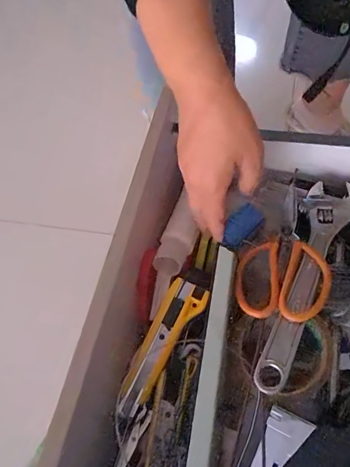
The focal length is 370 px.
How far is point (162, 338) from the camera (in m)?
0.360
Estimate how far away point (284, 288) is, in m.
0.364
